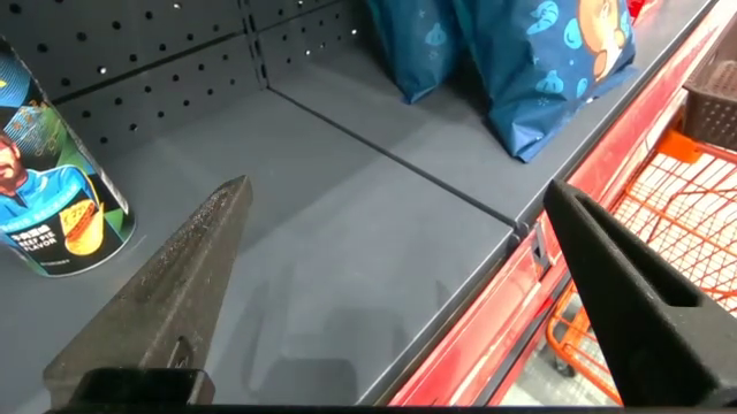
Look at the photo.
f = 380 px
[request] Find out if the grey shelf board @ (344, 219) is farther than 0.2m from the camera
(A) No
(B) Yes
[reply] B
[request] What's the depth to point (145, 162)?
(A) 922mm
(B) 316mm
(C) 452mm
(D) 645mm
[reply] B
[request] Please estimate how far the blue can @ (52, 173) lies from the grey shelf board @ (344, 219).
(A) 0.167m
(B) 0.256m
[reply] A
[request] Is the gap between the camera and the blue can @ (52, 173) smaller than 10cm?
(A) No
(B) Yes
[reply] A
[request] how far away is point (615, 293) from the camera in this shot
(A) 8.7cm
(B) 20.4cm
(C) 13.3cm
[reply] A
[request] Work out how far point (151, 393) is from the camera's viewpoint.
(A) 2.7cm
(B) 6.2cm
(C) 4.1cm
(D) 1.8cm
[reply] B
